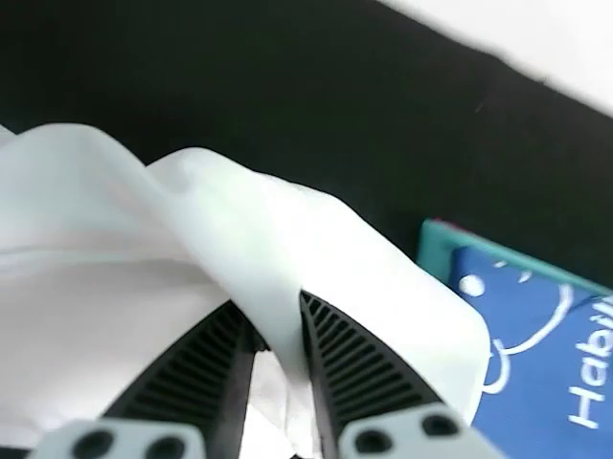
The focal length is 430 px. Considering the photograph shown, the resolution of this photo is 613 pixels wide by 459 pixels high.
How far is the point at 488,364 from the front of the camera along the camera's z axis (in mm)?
199

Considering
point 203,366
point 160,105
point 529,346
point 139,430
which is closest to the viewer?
point 139,430

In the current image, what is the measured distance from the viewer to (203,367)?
0.317 ft

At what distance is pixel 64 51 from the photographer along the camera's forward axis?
0.272m

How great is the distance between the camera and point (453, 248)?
0.786ft

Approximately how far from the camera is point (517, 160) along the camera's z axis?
31.8 centimetres

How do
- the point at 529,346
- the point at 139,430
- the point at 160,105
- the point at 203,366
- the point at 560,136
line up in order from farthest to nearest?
the point at 560,136 > the point at 160,105 > the point at 529,346 > the point at 203,366 > the point at 139,430

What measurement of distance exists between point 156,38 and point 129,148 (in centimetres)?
8.3

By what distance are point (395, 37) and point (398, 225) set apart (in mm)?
149

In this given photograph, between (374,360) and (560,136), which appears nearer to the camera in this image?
(374,360)

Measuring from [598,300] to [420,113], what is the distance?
163 millimetres

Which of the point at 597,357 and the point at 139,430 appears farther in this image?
the point at 597,357

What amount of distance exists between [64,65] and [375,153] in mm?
204

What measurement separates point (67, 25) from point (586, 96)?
0.380 metres

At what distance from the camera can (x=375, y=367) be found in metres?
0.096

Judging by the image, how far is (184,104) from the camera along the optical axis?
27.8 centimetres

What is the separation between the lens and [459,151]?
30.9 centimetres

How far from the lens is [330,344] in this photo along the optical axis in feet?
0.346

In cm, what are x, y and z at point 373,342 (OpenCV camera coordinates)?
(1.7, 2.8, 10.4)

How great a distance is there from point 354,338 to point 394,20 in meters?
0.298

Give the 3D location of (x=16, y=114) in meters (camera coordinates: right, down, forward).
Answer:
(-0.166, -0.064, 0.253)

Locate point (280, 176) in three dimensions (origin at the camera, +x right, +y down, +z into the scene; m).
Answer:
(-0.014, -0.030, 0.275)

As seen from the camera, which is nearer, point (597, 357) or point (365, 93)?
point (597, 357)
